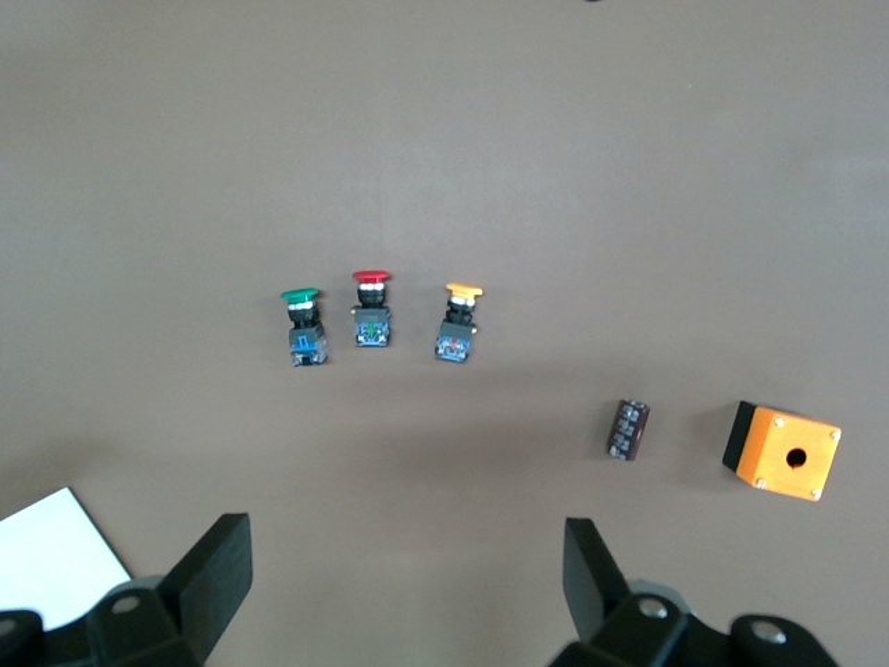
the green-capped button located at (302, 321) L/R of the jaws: left
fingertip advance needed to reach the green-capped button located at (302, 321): 40.0 cm
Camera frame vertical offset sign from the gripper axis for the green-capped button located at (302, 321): up
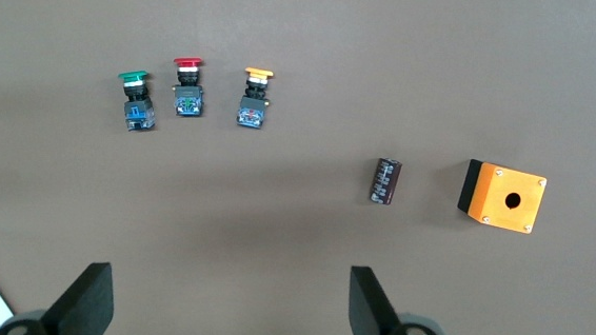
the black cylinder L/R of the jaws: right
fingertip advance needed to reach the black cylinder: 39.3 cm
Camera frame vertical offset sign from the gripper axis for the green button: up
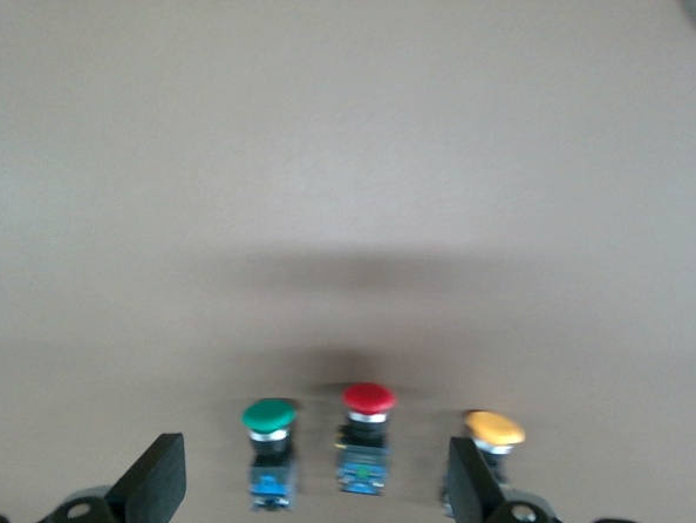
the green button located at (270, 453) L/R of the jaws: left
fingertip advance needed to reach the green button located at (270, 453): 16.7 cm
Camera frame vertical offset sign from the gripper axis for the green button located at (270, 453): down
